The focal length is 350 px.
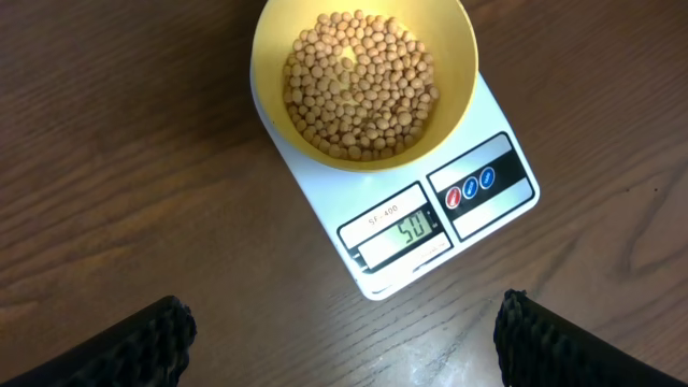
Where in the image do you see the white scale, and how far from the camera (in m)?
[321, 199], 0.238 m

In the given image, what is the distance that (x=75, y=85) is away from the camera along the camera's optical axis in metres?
0.253

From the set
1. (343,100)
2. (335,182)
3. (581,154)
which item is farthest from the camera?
(581,154)

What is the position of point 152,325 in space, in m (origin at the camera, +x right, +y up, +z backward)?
(-0.046, -0.031, -0.082)

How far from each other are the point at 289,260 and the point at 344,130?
4.20 inches

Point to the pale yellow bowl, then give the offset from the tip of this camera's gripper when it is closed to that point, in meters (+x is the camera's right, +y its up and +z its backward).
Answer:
[462, 65], offset (0.067, 0.107, -0.102)

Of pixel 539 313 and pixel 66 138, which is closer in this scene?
pixel 539 313

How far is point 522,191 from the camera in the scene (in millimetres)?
255

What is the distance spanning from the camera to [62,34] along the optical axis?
254 mm

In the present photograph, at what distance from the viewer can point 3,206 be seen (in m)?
0.246

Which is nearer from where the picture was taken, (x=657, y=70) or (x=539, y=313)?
(x=539, y=313)

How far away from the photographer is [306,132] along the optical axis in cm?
22.0

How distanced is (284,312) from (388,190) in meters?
0.117

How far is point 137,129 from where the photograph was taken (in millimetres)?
255

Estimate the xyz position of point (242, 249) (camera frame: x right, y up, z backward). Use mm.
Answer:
(-77, -41, -256)

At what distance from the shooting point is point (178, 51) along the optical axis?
0.259 meters

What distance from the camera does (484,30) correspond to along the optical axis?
27.4 cm

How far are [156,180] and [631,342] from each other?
1.271 feet

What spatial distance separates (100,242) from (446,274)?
0.839 ft
